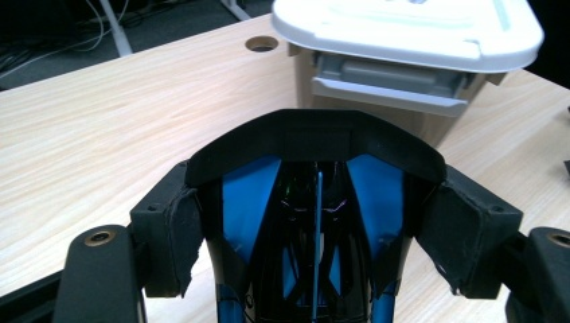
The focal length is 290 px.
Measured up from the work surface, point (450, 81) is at 0.11 meters.
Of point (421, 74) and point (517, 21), point (421, 74) is lower.
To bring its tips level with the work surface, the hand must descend 0.13 meters.
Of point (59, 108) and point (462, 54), point (59, 108) is lower.
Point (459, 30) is 0.13 meters above the work surface.
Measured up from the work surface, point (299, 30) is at 0.13 meters.
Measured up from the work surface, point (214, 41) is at 0.00 meters.
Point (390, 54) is 0.13 meters above the work surface.
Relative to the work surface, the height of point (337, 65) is 0.11 meters.
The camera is 0.21 meters above the work surface.
